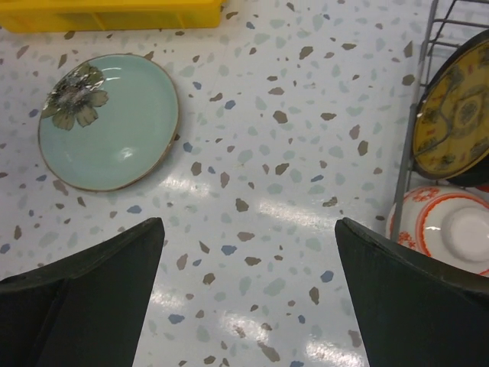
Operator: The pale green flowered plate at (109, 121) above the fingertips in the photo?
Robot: yes
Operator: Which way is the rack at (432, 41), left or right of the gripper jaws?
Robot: right
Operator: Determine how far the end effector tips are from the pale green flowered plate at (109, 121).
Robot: 35.1 centimeters
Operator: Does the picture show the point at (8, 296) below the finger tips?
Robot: yes
